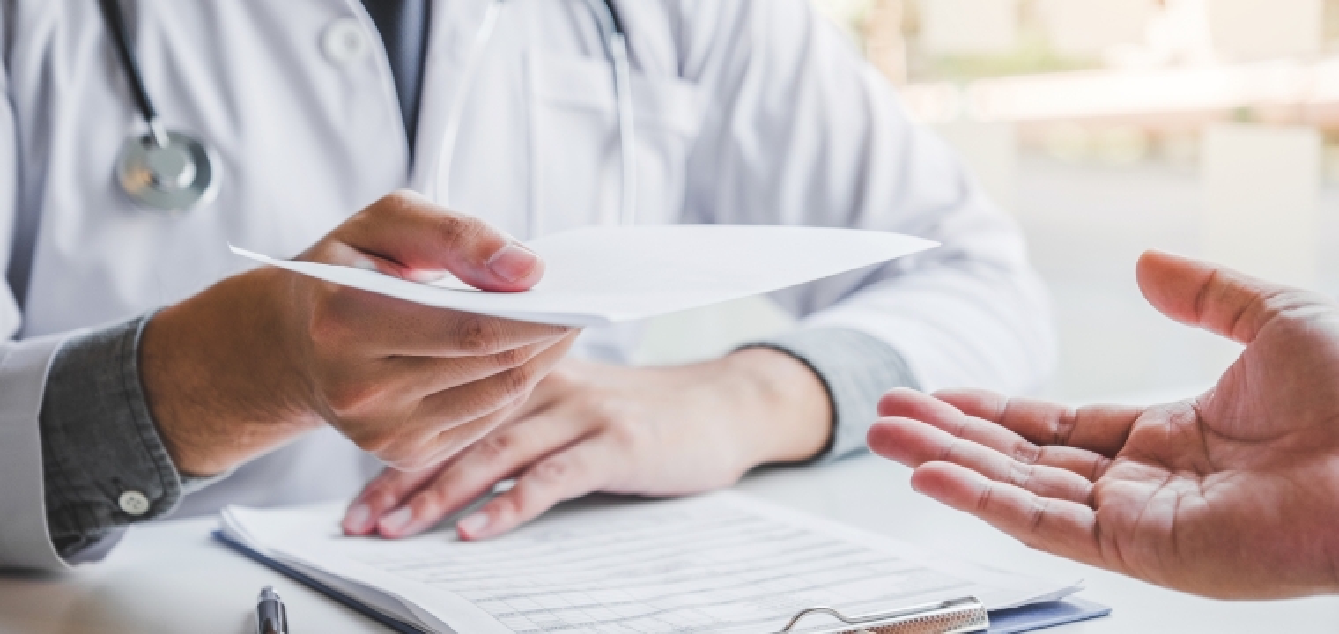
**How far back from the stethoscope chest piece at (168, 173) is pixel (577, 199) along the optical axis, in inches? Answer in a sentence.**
The depth of pixel (577, 199) minus the depth of the stethoscope chest piece at (168, 173) comes out to 5.0 inches.

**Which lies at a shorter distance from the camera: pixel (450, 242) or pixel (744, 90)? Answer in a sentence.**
Of pixel (450, 242) and pixel (744, 90), the camera is closer to pixel (450, 242).

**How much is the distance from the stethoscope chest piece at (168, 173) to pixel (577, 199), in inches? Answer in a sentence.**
The estimated distance from pixel (577, 199) to the stethoscope chest piece at (168, 173) is 8.5 inches.

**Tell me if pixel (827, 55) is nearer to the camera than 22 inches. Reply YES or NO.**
NO

